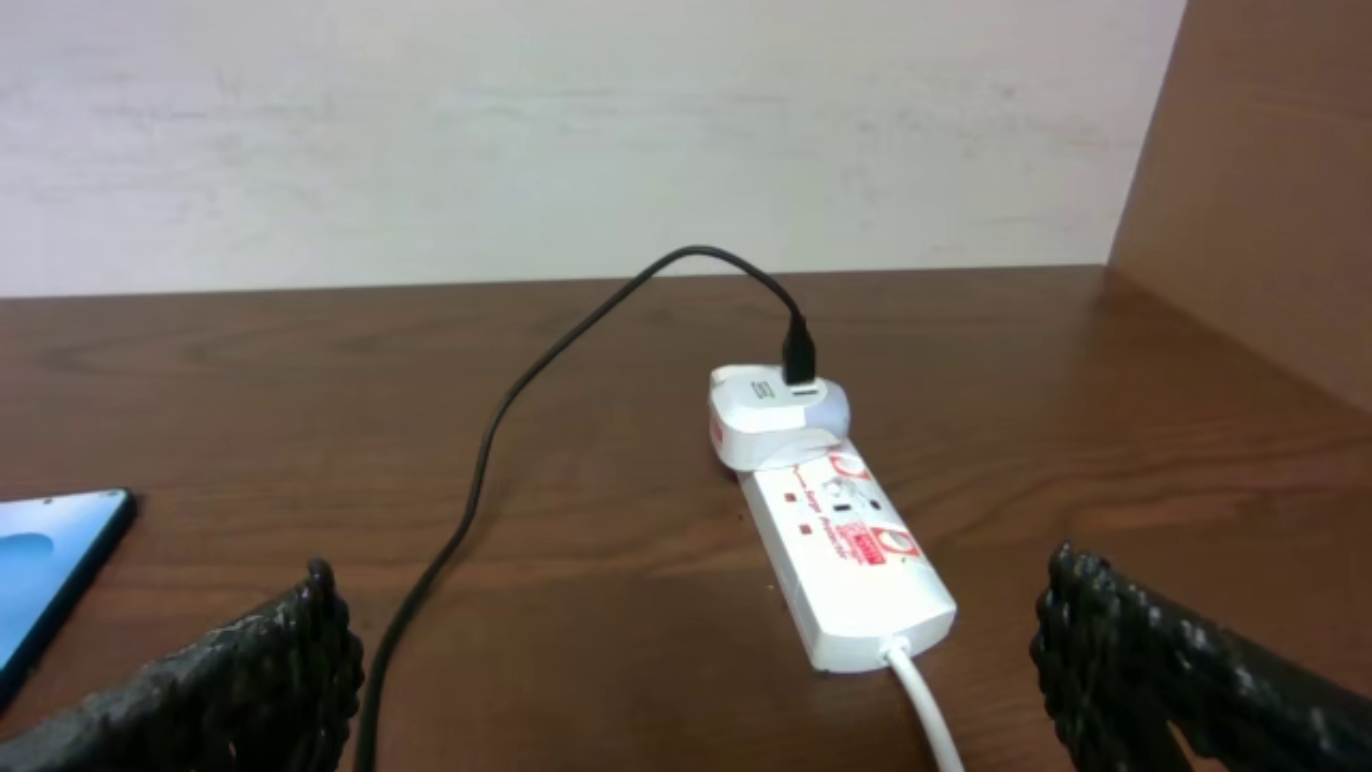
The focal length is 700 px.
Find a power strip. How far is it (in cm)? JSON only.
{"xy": [869, 599], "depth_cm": 28.7}
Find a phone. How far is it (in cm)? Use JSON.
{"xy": [65, 528], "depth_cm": 32.5}
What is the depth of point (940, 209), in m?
0.648
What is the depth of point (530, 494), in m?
0.373
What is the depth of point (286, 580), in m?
0.316
